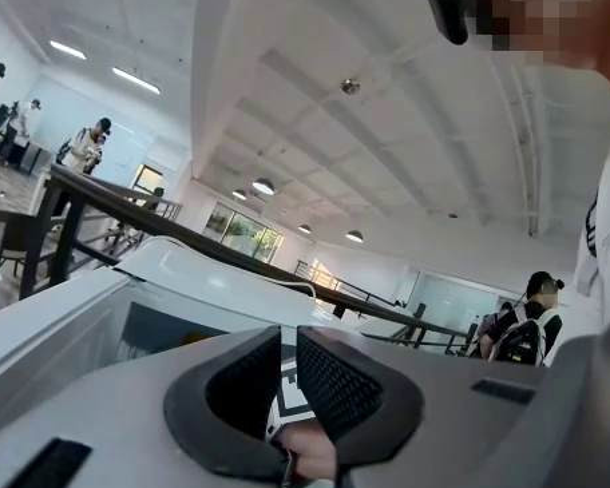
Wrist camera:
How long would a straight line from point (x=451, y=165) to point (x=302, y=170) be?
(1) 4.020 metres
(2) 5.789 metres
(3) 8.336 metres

(1)

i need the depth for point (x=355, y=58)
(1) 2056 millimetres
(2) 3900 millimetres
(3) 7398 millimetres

(1)

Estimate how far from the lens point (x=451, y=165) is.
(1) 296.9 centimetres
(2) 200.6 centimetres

(1)

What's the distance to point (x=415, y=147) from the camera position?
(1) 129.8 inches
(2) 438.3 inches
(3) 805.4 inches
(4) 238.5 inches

(1)

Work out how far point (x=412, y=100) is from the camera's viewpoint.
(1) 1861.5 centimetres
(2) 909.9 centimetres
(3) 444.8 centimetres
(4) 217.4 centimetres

(4)

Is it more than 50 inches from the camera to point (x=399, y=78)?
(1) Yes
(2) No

(1)

